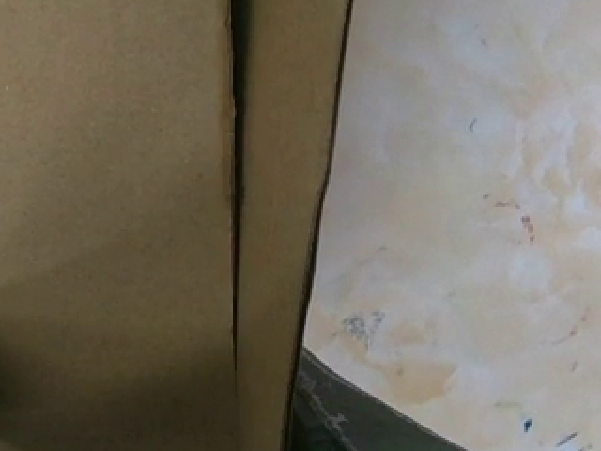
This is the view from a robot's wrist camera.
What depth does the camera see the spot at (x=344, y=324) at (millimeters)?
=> 245 mm.
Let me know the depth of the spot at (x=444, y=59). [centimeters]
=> 23.1 cm.
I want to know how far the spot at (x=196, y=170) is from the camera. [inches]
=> 4.6 in.
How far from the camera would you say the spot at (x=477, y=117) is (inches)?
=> 9.3 in.
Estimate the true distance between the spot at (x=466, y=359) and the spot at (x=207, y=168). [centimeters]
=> 15.9 cm.
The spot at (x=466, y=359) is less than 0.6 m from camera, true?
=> Yes.
